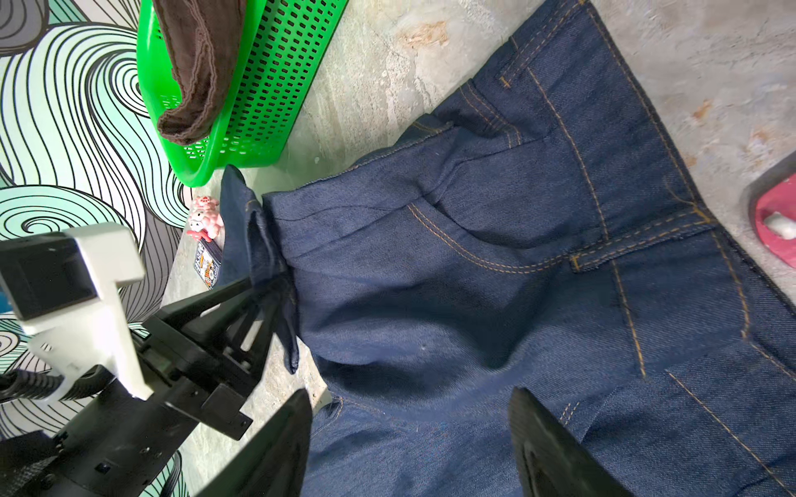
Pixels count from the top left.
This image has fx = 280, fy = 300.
Q: Answer farther or closer: relative to the camera, which way must the orange pocket stitching at pixel column 695, row 397 move to reach the green basket at pixel column 288, row 30?
A: Farther.
Q: Toward the orange pocket stitching at pixel column 695, row 397, how far does the denim at pixel column 518, row 251 need to go in each camera direction: left/right, up/down, forward/back? In m, please.
A: Right 0.081 m, down 0.074 m and back 0.041 m.
Q: With respect to the picture, does the green basket at pixel column 288, row 30 head down or up to reach the orange pocket stitching at pixel column 695, row 397?
A: Down.
Q: Which way, left or right, should the denim at pixel column 518, row 251 be dragged across the image to reach the green basket at pixel column 288, row 30?
A: Left.
